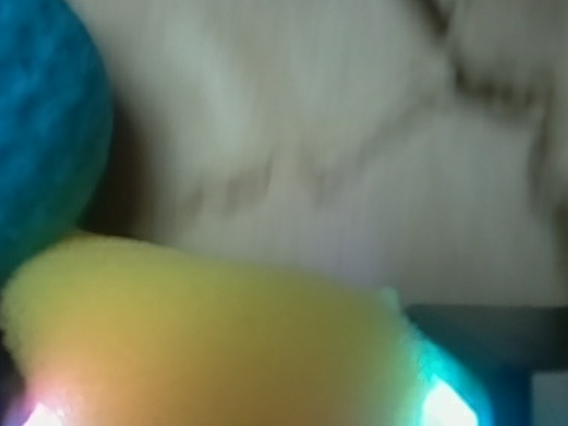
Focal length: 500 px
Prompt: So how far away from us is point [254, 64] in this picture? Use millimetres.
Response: Maybe 71 mm.

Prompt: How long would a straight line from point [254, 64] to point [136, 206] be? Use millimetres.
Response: About 26 mm apart.

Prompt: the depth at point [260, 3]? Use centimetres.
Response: It's about 7.2 cm away.

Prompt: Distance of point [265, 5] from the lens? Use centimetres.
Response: 7.2 cm.

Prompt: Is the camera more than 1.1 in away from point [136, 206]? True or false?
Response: True

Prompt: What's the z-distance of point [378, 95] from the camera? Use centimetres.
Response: Somewhere near 7.2 cm.

